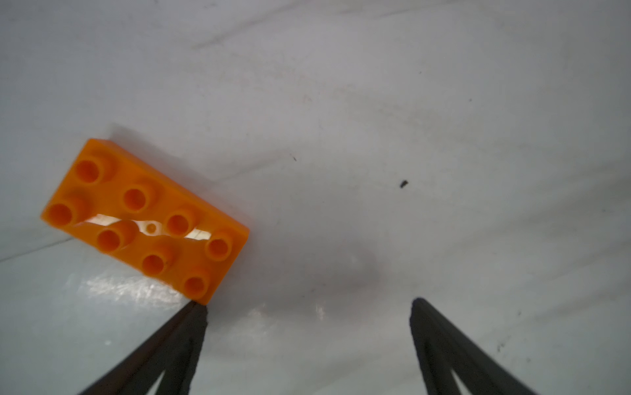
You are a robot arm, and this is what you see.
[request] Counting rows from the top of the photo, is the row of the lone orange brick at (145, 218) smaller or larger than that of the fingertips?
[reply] smaller
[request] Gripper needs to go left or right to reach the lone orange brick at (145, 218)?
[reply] left
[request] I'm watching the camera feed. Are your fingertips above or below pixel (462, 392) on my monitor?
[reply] above
